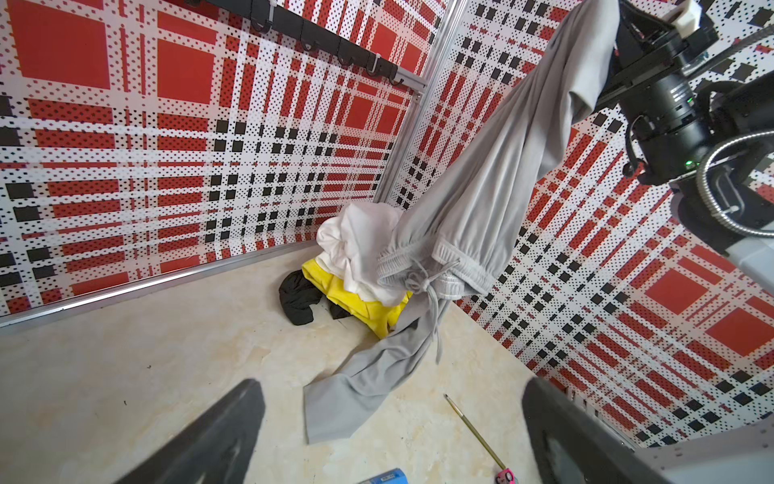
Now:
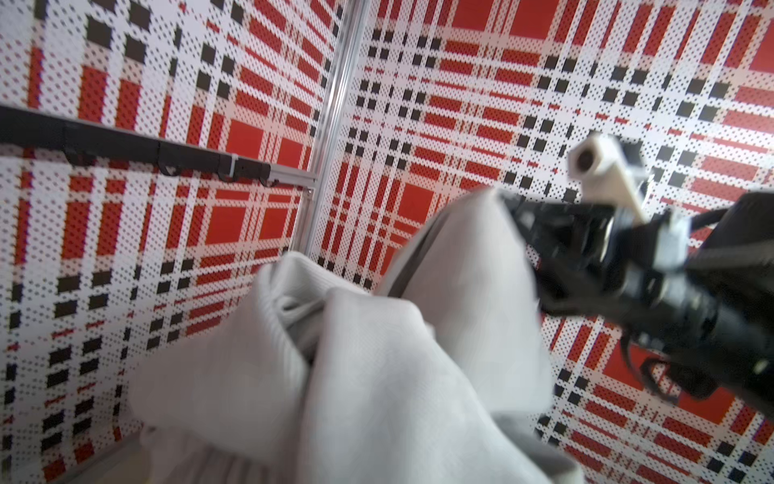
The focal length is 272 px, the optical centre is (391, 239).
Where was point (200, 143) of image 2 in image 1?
[356, 41]
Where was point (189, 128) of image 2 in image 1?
[352, 29]
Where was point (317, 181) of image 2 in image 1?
[426, 87]
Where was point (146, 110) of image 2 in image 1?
[333, 12]
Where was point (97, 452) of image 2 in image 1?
[276, 246]
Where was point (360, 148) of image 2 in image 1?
[471, 58]
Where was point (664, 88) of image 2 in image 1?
out of view
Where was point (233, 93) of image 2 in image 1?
[383, 0]
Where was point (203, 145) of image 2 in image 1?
[358, 44]
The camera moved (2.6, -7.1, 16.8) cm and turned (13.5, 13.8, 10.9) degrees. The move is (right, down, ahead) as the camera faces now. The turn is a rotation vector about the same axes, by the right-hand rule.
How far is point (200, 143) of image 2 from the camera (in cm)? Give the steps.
Match in image 1: (356, 41)
Lens distortion: small, but non-square pixels can throw off triangulation
Depth by eye ≈ 41.1 cm
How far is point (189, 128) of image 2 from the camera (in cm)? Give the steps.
Match in image 1: (352, 29)
Lens distortion: small, but non-square pixels can throw off triangulation
Depth by eye ≈ 39.2 cm
